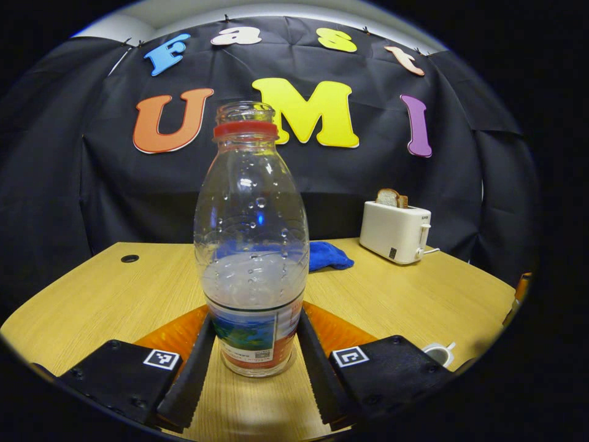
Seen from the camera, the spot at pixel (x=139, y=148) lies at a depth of 43 cm.
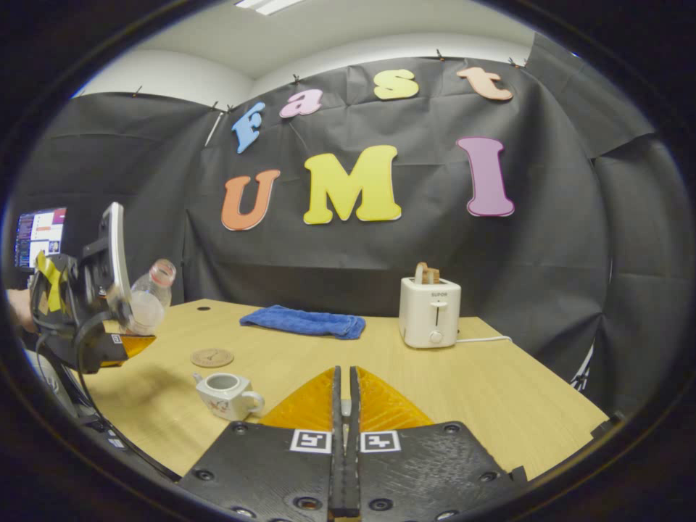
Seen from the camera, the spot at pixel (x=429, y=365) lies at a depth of 37 cm.
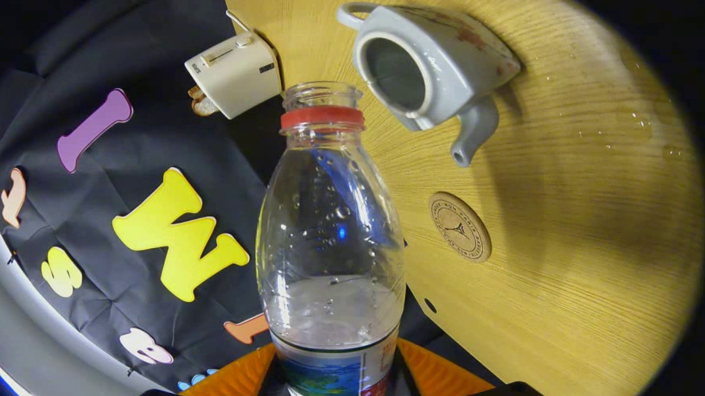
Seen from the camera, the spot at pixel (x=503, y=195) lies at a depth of 19 cm.
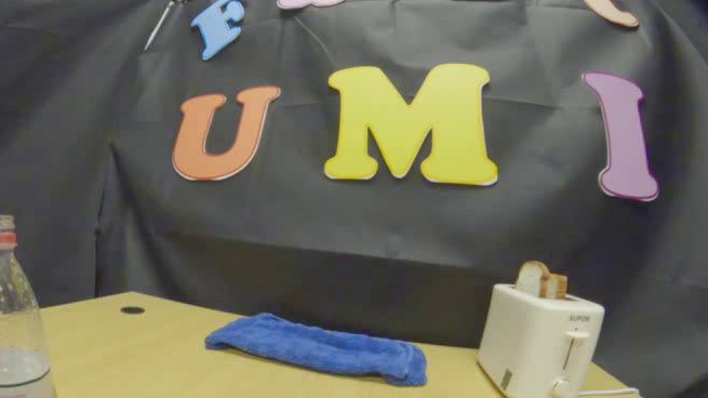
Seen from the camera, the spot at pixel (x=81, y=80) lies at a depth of 81 cm.
